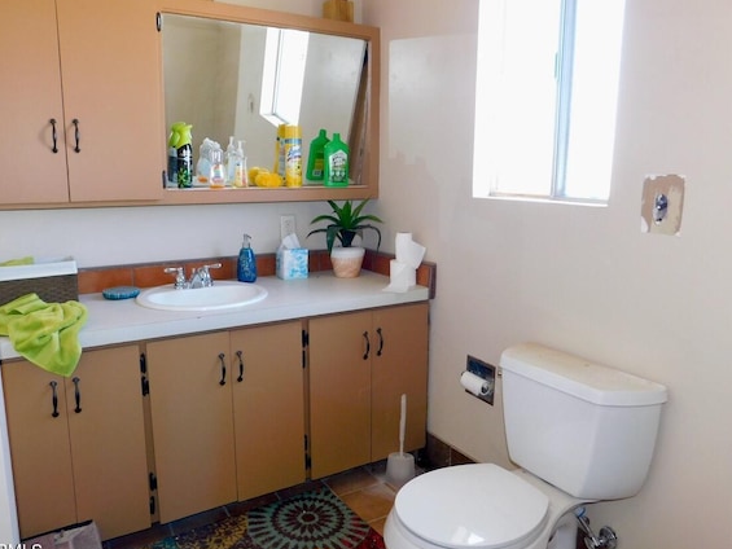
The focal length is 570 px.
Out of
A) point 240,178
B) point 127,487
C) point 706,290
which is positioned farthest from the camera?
point 240,178

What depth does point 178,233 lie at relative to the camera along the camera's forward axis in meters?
2.36

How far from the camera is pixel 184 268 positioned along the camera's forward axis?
2.37 metres

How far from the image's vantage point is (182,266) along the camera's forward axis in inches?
93.1

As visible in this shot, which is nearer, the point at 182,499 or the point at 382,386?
the point at 182,499

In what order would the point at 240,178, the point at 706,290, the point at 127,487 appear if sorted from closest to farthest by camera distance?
the point at 706,290 < the point at 127,487 < the point at 240,178

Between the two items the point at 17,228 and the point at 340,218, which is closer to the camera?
the point at 17,228

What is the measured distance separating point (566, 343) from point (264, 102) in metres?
1.52

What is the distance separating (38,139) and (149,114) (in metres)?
0.37

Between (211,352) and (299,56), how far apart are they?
4.27 feet

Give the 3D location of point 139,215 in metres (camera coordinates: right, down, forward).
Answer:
(-0.92, -0.24, 2.27)

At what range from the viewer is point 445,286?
2340mm

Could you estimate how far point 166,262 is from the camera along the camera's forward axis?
235 cm

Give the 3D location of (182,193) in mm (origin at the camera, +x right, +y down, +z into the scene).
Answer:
(-702, -309, 2143)

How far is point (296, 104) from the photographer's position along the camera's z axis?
2.45m

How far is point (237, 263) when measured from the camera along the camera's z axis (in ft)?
8.13

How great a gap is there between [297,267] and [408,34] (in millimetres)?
1102

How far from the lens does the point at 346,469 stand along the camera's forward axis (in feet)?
7.67

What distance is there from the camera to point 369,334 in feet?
7.49

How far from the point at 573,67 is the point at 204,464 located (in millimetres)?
1836

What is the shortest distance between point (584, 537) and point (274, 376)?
3.81 ft

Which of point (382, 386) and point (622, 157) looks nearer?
point (622, 157)

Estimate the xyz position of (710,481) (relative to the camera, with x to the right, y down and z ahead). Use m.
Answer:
(0.89, 0.54, 1.50)
